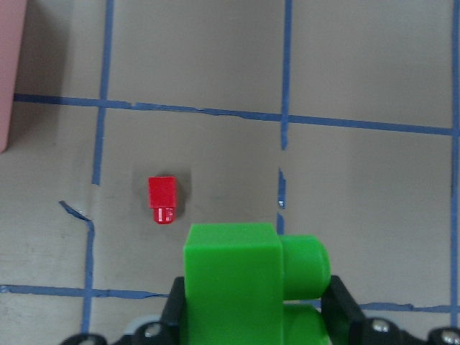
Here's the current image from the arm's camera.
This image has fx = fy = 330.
**Loading items starting from the right side of the image, is the red block at (162, 186) loaded before or after the green block at (241, 269)?**
After

**If a scanner read the photo column by column starting from the left, which would it reach first: the red block at (162, 186) or the green block at (241, 269)?**
The red block

**If a portrait-mode effect kept the foreground crisp and blurred the background, which of the green block at (241, 269) or the red block at (162, 186) would end up blurrier?**
The red block

